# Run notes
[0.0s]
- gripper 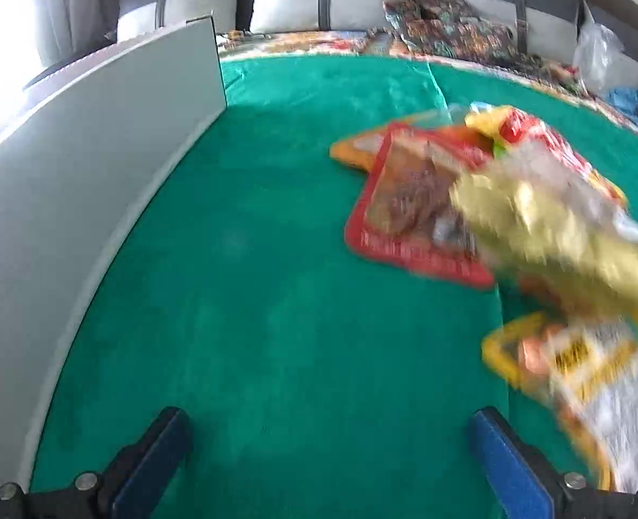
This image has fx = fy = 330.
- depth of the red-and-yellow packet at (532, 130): 18.0cm
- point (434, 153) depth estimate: 18.6cm
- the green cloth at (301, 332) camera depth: 13.1cm
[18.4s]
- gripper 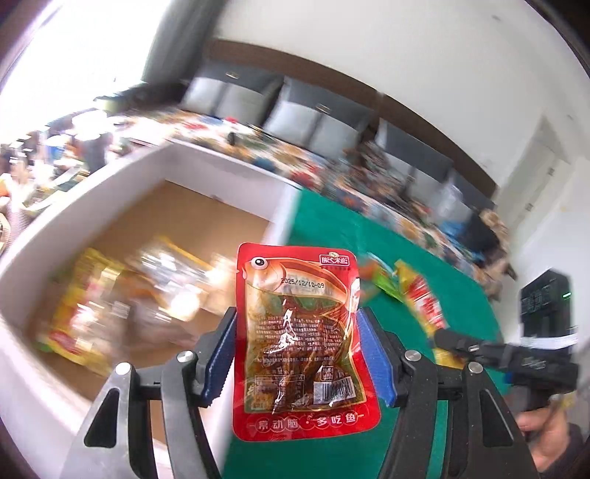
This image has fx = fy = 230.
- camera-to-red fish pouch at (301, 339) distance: 11.4cm
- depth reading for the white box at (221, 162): 42.4cm
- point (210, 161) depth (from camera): 42.5cm
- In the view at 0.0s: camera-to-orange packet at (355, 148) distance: 20.6cm
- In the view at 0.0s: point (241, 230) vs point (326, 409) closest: point (326, 409)
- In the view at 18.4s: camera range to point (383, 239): 65.4cm
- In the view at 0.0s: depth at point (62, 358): 12.5cm
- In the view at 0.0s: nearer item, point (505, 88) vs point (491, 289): point (491, 289)
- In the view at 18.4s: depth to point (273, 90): 118.6cm
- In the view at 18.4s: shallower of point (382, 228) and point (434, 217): point (382, 228)
